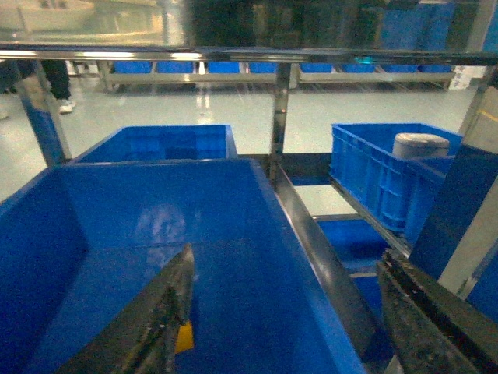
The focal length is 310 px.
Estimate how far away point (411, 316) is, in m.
0.08
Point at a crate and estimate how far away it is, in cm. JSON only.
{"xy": [134, 143], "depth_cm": 97.5}
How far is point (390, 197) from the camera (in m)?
0.69
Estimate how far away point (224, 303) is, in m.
0.48
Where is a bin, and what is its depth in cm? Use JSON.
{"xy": [261, 315], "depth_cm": 45.4}
